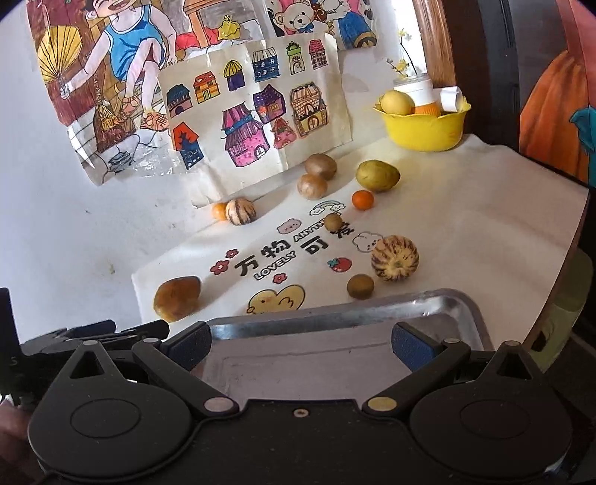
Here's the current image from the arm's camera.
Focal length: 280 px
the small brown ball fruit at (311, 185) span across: 5 centimetres.
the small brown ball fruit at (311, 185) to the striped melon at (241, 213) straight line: 13 centimetres.
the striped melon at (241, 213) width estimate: 5 centimetres.
